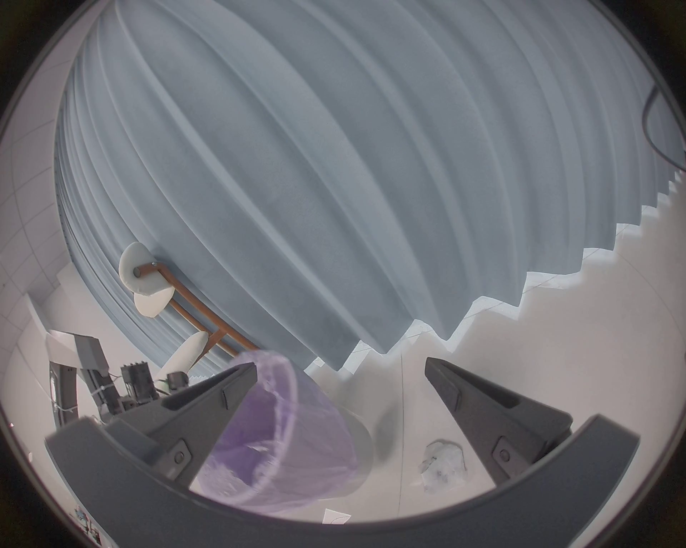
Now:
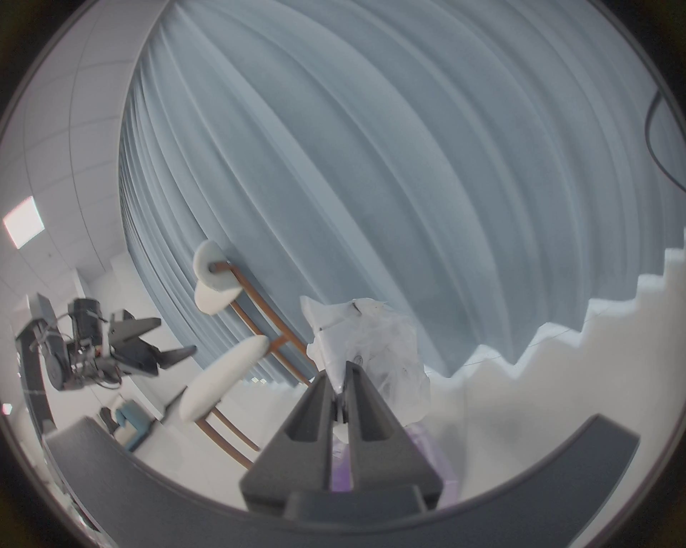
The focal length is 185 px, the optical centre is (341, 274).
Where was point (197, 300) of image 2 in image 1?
[136, 305]
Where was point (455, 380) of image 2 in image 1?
[392, 354]
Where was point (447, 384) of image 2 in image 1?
[385, 359]
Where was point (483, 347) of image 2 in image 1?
[418, 322]
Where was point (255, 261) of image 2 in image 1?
[181, 257]
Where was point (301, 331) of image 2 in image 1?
[237, 322]
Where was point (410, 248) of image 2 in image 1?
[323, 230]
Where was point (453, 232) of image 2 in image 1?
[364, 211]
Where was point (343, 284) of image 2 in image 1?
[265, 272]
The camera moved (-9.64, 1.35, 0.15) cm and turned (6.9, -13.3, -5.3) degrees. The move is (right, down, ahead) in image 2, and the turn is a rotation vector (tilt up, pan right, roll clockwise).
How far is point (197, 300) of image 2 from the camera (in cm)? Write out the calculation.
In image 1: (136, 305)
Lens distortion: too large to triangulate
Depth: about 71.4 cm
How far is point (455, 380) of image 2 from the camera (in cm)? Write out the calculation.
In image 1: (392, 354)
Lens distortion: too large to triangulate
Depth: about 47.8 cm
